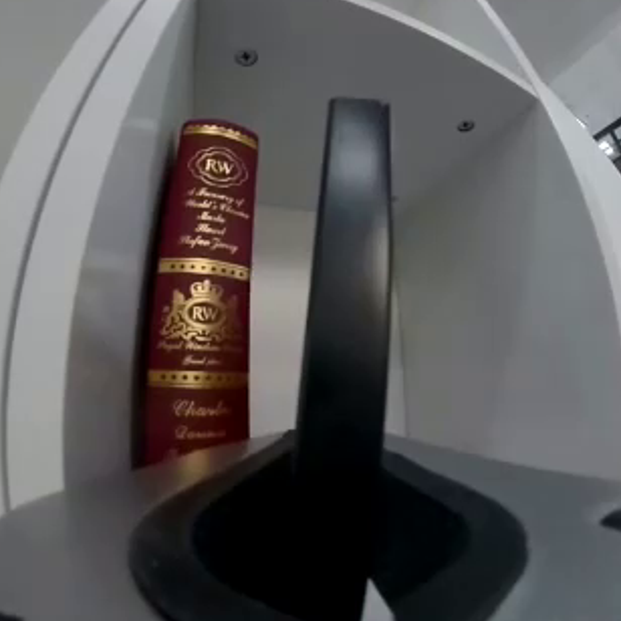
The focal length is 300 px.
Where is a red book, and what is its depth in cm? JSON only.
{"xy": [202, 291], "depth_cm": 12.5}
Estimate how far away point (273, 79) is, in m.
0.19
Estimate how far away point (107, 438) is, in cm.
7.8
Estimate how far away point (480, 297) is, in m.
0.26
